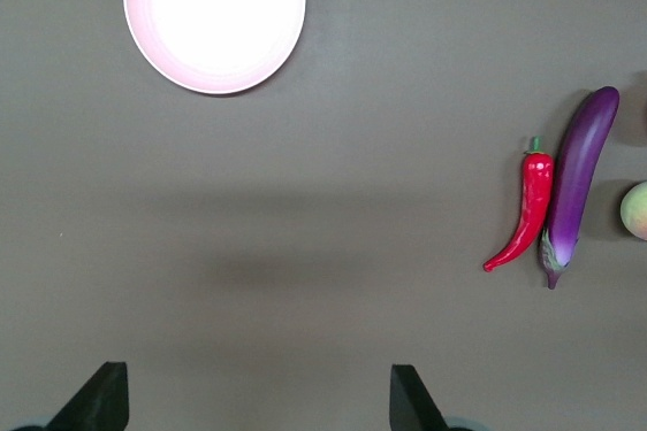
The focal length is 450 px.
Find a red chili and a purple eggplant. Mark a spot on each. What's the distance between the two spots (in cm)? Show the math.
Red chili: at (537, 166), depth ≈ 51.9 cm
Purple eggplant: at (588, 130), depth ≈ 50.2 cm
Gap in the image plane ≈ 6.3 cm
Depth gap = 51.9 - 50.2 = 1.7 cm
Total distance = √(gap in the image plane² + depth gap²) = √(6.3² + 1.7²) = 6.5 cm
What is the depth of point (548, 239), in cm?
54.1
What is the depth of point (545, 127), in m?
0.54
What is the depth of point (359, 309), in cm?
58.5
